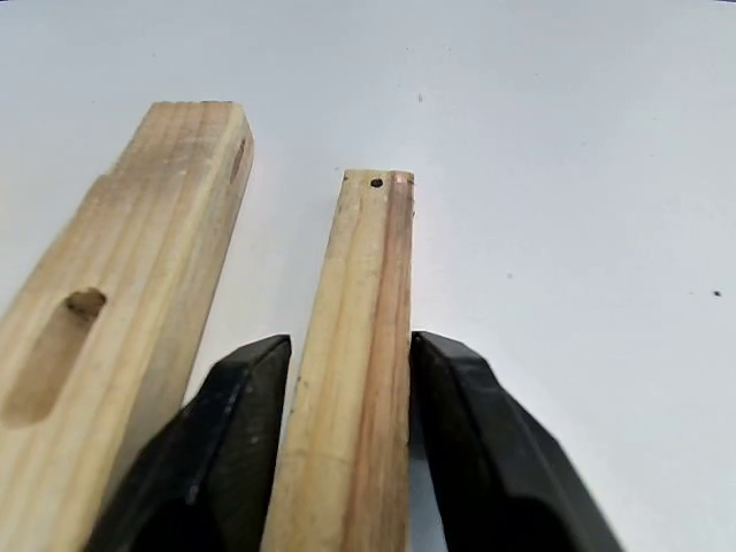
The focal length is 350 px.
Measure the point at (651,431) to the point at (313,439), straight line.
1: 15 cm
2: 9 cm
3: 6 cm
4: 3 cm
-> 2
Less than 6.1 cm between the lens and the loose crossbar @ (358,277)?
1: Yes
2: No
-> 2
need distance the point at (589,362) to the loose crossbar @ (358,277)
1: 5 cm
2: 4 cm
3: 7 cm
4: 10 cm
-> 3
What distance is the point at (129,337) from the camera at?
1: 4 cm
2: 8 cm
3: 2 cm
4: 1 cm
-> 2
